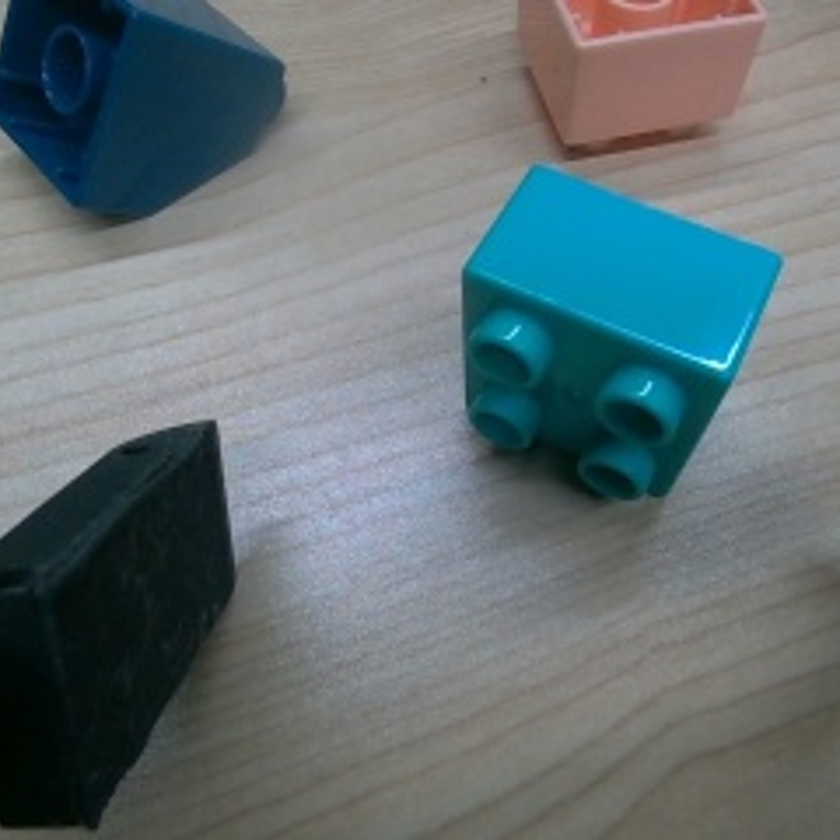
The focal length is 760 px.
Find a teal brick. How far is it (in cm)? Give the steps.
Location: (614, 334)
Edge pixels: (462, 280), (726, 391)
Span in the image = sqrt((726 - 462)^2 + (391 - 280)^2) = 286 px
Real span ≈ 3.2 cm
Depth = focal length * real span / span in the image = 760 * 3.2 / 286 = 8.5 cm
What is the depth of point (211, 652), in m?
0.097
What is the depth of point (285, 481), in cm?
10.8
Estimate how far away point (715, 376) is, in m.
0.080
